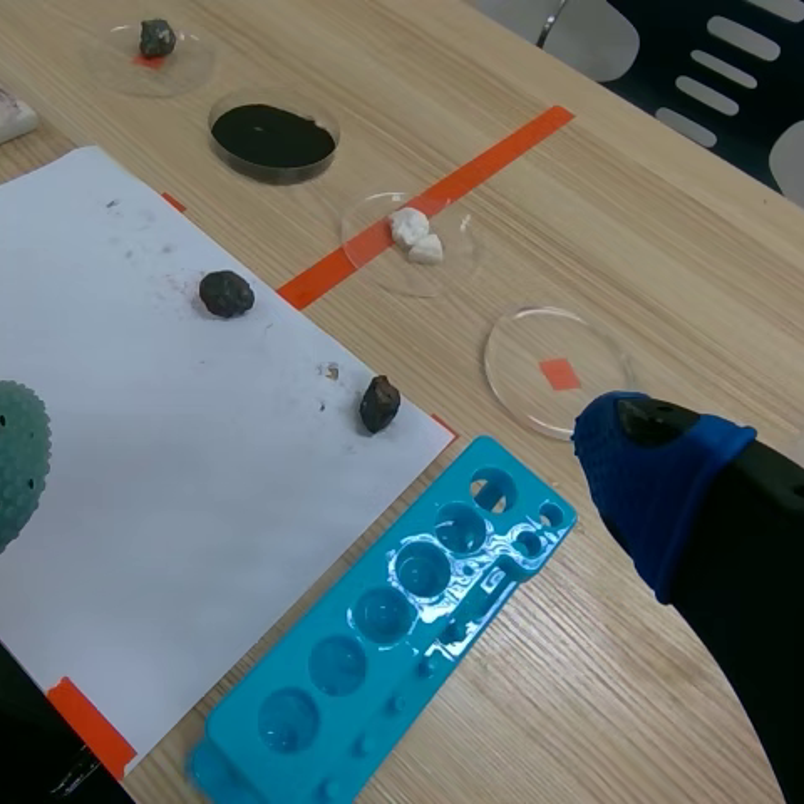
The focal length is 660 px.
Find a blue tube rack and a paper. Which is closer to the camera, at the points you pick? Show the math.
Blue tube rack: pixel (399, 644), depth ≈ 21.7 cm
Paper: pixel (116, 371), depth ≈ 33.5 cm
Depths: 21.7 < 33.5
Answer: blue tube rack
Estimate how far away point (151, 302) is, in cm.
36.2
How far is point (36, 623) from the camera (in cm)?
26.6
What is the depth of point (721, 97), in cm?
105.9
